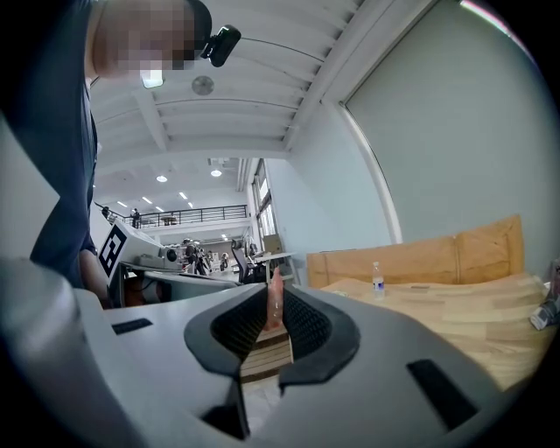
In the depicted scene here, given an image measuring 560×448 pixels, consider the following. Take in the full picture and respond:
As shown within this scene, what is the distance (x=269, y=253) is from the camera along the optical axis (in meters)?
2.791

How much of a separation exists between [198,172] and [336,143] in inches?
245.01

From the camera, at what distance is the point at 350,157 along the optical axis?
3.658 feet

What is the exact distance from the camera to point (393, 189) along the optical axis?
0.926 m

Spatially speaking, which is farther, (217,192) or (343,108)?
(217,192)

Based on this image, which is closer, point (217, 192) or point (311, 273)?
point (311, 273)

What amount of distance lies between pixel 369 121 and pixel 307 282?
2.213 meters

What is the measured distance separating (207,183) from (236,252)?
193.54 inches

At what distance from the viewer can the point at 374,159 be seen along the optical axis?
3.390 ft

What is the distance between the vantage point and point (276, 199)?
3.198m

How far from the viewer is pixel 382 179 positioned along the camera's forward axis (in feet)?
3.263

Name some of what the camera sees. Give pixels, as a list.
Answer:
- pink shrimp [273,304]

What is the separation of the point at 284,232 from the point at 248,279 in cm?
125.2

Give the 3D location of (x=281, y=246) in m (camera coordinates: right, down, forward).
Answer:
(0.056, 0.583, 2.934)

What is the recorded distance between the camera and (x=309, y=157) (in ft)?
5.763

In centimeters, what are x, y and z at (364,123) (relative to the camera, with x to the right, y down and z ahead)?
(88.9, -100.4, 105.1)

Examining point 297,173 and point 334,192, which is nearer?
point 334,192

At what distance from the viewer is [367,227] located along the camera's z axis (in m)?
1.031
